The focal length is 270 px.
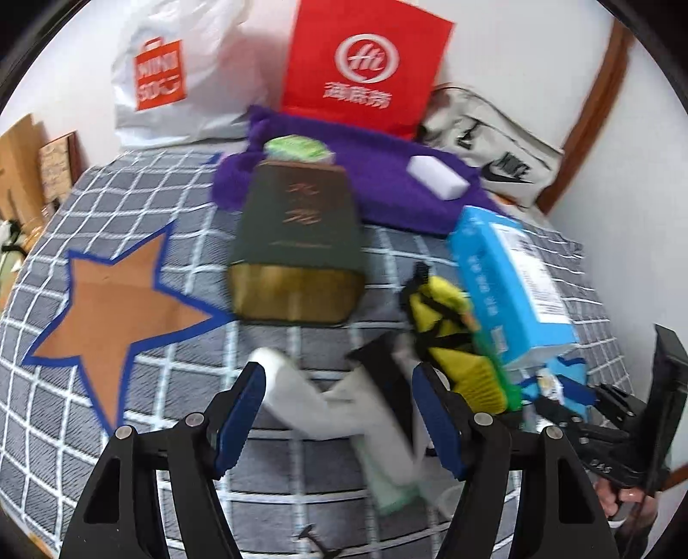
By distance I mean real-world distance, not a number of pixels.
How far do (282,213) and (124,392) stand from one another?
0.16 meters

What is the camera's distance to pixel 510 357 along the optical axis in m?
0.17

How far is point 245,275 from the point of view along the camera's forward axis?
135 millimetres

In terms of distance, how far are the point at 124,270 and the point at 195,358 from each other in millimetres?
108

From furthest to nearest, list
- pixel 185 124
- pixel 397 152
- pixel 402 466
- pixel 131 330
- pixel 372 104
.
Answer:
pixel 397 152
pixel 372 104
pixel 185 124
pixel 131 330
pixel 402 466

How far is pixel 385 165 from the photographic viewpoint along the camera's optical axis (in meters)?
0.35

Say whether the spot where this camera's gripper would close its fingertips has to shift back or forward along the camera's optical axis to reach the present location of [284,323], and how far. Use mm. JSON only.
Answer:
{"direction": "forward", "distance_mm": 48}

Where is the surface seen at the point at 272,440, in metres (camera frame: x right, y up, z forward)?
(-0.039, -0.081, 0.132)

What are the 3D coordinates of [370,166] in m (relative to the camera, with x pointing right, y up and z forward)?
(0.044, 0.188, 0.339)

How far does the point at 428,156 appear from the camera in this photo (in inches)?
14.74

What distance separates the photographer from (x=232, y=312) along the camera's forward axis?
17.3cm

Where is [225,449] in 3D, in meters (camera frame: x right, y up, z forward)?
(-0.035, -0.045, 0.065)

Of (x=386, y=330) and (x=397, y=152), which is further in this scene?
(x=397, y=152)

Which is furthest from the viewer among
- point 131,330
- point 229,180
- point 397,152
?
point 397,152

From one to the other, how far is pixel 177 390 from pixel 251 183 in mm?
149

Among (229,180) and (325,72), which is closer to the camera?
(229,180)

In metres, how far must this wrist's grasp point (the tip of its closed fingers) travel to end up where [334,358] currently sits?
0.04

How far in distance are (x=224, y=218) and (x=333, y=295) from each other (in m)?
0.14

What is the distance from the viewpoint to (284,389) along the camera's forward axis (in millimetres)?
137

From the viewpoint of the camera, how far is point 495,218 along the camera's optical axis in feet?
0.76

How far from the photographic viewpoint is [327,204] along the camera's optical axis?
0.17 m

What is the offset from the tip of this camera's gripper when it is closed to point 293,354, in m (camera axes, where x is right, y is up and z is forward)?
(-0.030, -0.002, 0.038)

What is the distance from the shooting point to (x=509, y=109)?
32.6cm

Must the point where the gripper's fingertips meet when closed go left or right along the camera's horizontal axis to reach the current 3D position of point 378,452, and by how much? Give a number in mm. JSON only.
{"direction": "right", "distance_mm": 21}

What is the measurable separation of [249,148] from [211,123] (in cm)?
11.2

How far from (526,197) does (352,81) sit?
418 mm
